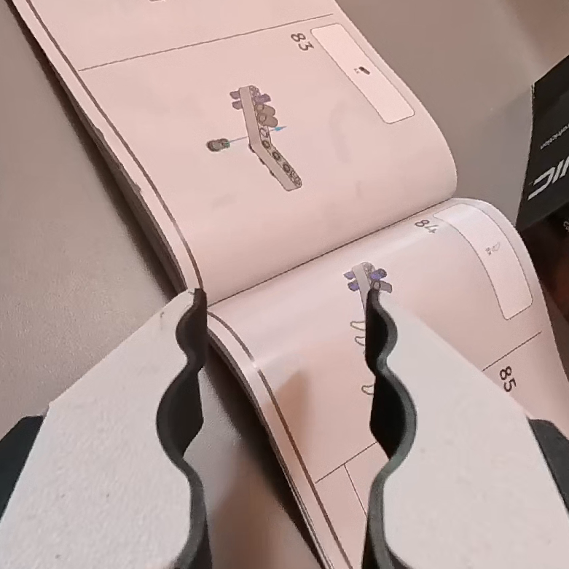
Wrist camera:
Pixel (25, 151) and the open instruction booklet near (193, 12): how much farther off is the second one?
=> The open instruction booklet near (193, 12) is 40 mm farther back.
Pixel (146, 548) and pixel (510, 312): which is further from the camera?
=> Pixel (510, 312) is farther.
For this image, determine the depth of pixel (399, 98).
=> The depth is 247 mm.
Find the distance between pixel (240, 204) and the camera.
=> Around 201 mm.
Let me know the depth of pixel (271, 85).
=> The camera is 231 mm from pixel (271, 85).
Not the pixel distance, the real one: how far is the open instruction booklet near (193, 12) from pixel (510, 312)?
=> Straight line: 167 mm.
